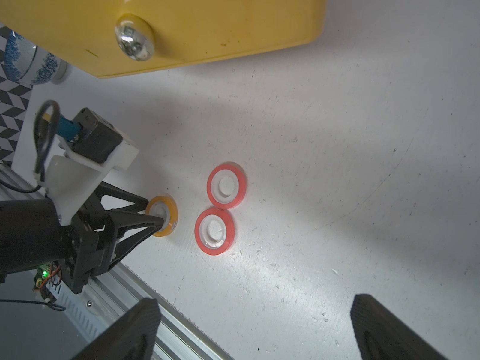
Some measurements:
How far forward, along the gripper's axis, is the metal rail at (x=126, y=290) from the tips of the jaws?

13.8 cm.

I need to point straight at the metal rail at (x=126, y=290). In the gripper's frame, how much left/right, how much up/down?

Left 17.3 cm, down 17.1 cm.

